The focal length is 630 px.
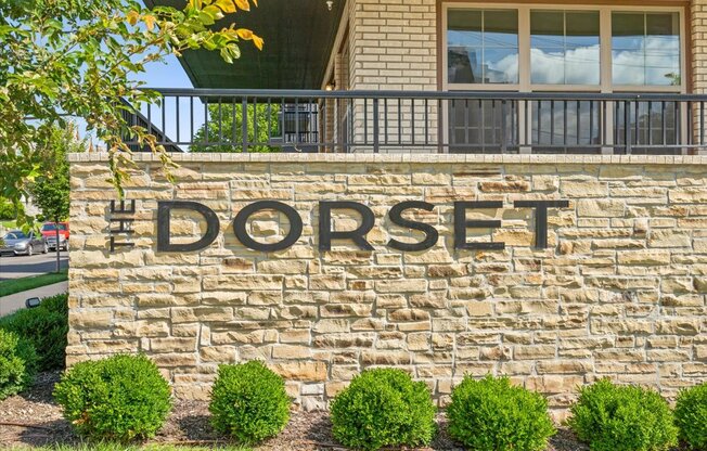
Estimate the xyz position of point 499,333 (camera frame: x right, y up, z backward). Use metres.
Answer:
(1.35, -1.00, -5.79)

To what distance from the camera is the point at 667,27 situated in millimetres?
8094

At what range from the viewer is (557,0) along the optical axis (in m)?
7.90

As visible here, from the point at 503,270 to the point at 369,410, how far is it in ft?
6.19

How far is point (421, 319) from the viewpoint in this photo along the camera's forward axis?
5.76 m

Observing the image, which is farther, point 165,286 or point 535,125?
point 535,125

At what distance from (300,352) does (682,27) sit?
6.38 metres

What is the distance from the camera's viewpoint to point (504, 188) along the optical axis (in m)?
5.81

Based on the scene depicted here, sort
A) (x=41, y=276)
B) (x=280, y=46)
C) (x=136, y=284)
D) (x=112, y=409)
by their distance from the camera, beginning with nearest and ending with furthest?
(x=112, y=409) < (x=136, y=284) < (x=280, y=46) < (x=41, y=276)

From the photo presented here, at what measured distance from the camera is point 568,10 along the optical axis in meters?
7.99

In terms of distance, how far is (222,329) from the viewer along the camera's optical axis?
567 cm

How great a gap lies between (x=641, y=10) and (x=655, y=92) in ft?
3.49

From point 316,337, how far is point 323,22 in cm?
582

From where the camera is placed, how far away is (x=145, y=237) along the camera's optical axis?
5.62 metres

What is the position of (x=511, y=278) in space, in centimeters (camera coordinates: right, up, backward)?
(146, -49, -580)

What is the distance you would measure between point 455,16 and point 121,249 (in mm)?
4992

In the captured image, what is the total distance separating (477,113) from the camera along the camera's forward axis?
7.90 m

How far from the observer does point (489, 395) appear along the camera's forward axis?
495 cm

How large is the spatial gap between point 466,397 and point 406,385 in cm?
49

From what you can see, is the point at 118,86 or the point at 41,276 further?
the point at 41,276

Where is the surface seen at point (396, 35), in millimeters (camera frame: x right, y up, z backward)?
(521, 2314, -7613)

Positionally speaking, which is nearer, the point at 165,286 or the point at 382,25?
the point at 165,286

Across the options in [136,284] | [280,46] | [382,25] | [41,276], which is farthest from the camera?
[41,276]
